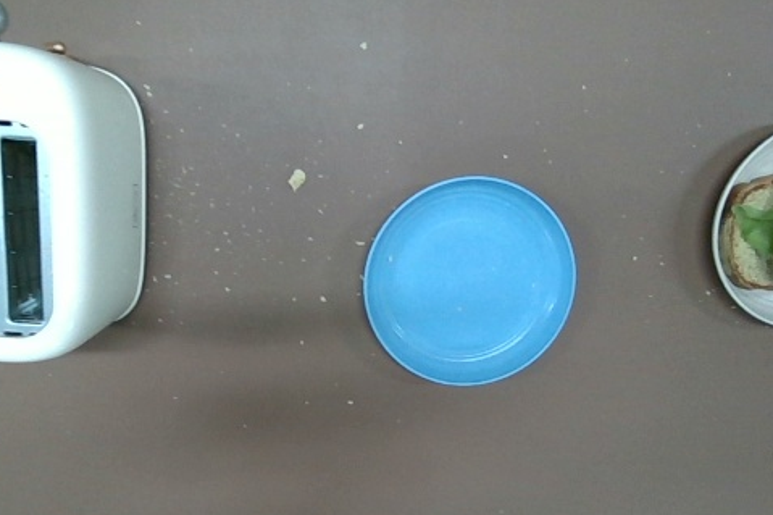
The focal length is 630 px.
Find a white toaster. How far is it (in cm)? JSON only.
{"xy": [23, 146], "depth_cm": 44.3}
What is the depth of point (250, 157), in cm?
57.8
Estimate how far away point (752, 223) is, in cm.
56.7
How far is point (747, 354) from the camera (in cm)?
62.4
